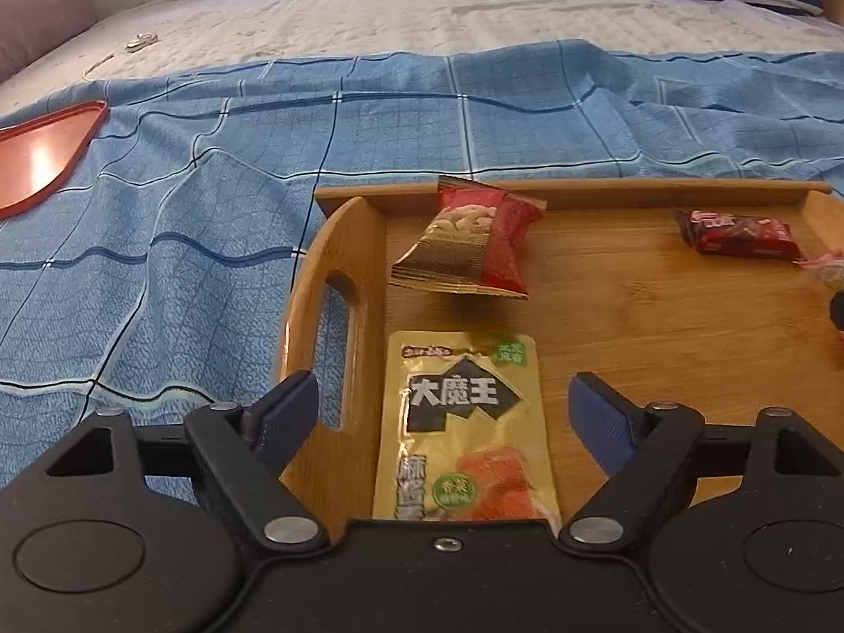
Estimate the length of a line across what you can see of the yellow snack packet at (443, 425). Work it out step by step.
Actual size: about 6.4 cm
Edges: (383, 424), (545, 428)
Size in the image = sqrt((545 - 383)^2 + (428 - 424)^2) = 162 px
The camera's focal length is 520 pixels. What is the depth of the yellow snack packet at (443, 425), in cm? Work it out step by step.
Distance from the camera = focal length * actual size / size in the image = 520 * 6.4 / 162 = 20.5 cm
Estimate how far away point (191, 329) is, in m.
0.224
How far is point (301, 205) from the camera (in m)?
0.318
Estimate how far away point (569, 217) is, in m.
0.306
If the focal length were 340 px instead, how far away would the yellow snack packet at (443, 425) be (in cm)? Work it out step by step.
Distance from the camera = focal length * actual size / size in the image = 340 * 6.4 / 162 = 13.4 cm
